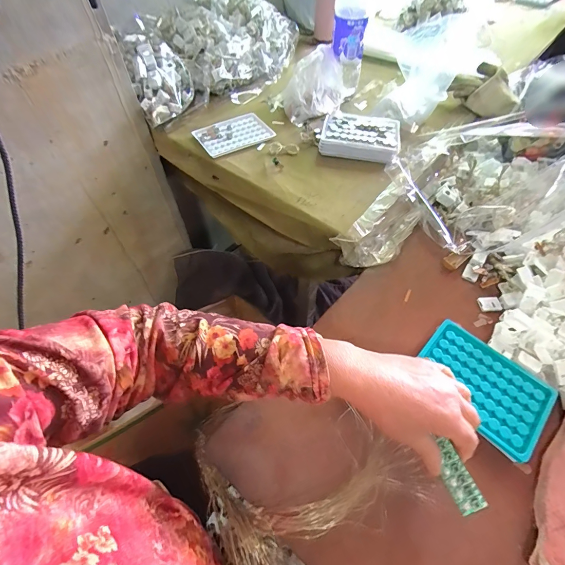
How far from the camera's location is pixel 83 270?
0.672m

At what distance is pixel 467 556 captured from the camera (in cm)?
29.9

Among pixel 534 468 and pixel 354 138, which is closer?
pixel 534 468

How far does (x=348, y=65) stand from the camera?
67.0 centimetres

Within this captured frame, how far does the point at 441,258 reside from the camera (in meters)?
0.496

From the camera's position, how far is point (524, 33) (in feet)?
3.121

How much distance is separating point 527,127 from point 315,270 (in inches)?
13.89

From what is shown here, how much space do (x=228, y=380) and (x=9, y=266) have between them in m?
0.512

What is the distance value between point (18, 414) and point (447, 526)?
0.359m

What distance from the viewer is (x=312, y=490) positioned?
0.326 metres

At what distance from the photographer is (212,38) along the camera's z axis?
2.263ft

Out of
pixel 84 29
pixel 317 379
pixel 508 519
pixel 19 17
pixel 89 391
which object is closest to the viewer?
pixel 89 391

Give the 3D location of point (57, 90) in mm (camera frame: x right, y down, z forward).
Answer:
(-346, -295, 515)

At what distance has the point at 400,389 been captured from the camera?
27.3 centimetres

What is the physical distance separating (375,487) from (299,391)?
12.1 centimetres

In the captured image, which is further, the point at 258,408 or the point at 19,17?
the point at 19,17

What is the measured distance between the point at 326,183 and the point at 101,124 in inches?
16.04

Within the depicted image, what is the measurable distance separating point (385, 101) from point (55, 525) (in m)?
0.721

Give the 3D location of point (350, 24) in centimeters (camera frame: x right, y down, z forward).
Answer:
(12.3, -46.7, 60.9)

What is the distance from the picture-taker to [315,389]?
0.901 ft

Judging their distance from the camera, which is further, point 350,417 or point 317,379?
point 350,417

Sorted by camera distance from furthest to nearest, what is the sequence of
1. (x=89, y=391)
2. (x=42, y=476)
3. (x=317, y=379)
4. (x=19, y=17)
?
(x=19, y=17), (x=317, y=379), (x=89, y=391), (x=42, y=476)

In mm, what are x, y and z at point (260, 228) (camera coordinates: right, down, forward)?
(-41, -98, 613)
